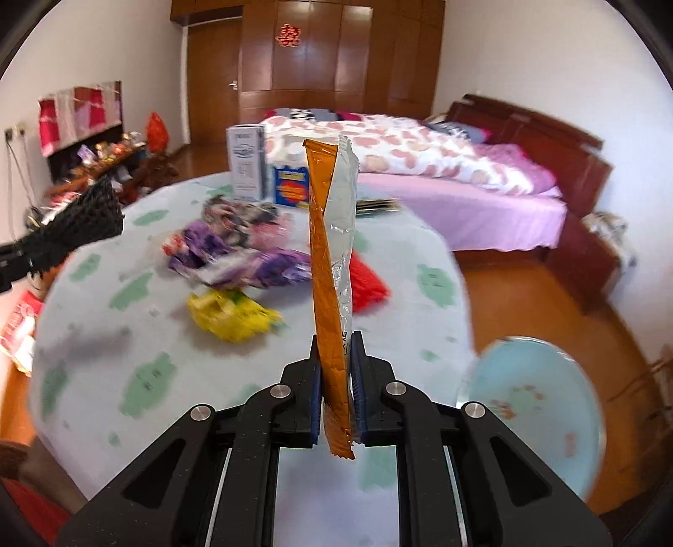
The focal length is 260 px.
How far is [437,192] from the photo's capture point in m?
1.012

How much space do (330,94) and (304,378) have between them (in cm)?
357.9

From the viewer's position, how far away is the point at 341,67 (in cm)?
252.1

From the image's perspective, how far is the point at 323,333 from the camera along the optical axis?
0.096 m

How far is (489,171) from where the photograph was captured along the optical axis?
1060 mm

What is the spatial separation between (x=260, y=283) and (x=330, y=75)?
137.11 inches

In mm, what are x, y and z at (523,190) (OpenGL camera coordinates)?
(1073, 481, -1116)

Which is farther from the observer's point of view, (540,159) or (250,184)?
(540,159)

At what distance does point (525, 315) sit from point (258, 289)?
4.545 ft

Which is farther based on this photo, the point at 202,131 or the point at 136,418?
the point at 202,131

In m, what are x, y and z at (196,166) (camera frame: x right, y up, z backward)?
(-1.570, 1.265, -2.506)

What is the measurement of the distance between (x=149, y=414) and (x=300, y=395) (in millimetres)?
151

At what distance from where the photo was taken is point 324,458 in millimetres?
134

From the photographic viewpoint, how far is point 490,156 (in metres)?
1.356

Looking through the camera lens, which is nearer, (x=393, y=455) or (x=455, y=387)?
(x=393, y=455)

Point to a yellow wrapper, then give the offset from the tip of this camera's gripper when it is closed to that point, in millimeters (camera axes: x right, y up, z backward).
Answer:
(231, 316), offset (-78, 6, -58)

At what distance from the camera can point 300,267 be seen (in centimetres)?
24.0

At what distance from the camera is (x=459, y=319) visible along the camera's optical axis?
23.3 centimetres

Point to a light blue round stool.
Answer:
(534, 404)
